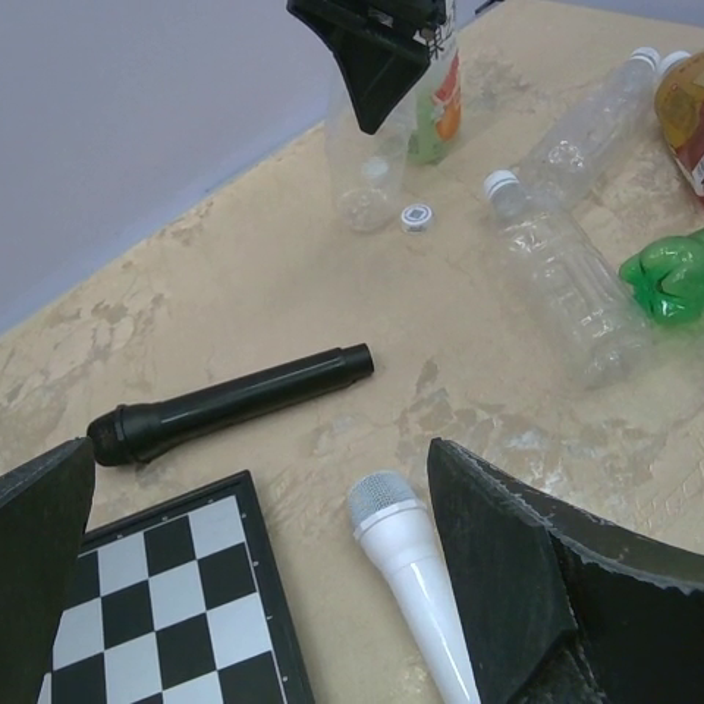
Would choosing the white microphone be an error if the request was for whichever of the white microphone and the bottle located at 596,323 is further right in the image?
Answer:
yes
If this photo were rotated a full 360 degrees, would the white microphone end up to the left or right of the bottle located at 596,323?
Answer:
left
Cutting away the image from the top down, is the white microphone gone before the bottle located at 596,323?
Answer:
no
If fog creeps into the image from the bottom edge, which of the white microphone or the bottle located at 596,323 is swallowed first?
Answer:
the white microphone
